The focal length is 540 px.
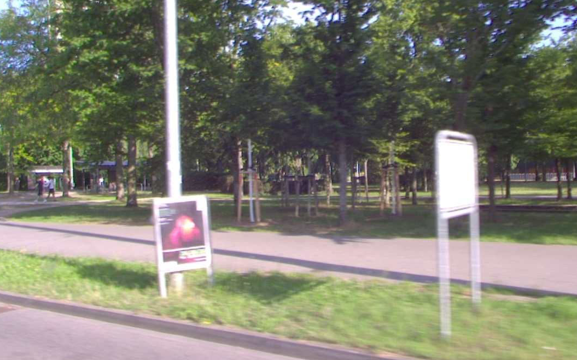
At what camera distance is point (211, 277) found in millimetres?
6928

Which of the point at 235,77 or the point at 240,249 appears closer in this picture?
the point at 240,249

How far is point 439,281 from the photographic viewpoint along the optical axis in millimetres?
6736

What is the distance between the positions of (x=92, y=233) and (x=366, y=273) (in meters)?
8.67

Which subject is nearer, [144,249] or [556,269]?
[556,269]

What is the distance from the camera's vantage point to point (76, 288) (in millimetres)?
7504

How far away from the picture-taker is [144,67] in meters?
14.7

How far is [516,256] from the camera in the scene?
8.10m

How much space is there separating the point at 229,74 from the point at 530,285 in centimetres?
1292

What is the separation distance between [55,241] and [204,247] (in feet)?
22.9

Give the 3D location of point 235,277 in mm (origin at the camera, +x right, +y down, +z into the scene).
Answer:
(-695, 1256, 7235)

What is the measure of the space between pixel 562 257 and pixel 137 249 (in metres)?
7.50

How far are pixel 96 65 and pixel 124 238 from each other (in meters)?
5.64

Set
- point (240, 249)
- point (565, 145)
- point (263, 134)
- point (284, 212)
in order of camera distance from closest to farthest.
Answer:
point (240, 249) → point (263, 134) → point (284, 212) → point (565, 145)

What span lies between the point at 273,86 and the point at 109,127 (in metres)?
5.47

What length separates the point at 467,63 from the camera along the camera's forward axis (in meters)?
10.4

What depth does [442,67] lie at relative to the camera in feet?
33.3

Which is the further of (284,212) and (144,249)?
(284,212)

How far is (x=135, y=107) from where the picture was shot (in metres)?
16.8

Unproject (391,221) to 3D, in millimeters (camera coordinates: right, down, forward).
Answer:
(2815, 1091, 14502)

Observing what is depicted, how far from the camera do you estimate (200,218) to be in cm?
689

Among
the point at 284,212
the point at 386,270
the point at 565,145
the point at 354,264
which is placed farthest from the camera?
the point at 565,145

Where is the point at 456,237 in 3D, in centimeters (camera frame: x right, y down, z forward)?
(339, 111, 1056)
